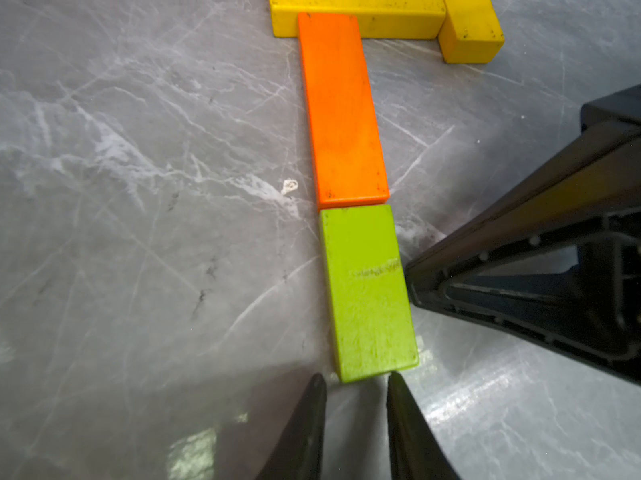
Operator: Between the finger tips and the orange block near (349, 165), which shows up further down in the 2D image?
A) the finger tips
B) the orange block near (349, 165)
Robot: A)
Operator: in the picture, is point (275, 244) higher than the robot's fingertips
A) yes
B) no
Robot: A)
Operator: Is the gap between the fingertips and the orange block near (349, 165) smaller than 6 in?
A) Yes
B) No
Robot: A)
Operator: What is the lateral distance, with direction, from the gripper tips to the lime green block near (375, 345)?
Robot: 0.2 in right
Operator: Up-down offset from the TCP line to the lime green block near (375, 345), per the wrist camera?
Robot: 0.5 in up
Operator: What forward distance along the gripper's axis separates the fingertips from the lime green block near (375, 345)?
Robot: 0.2 in
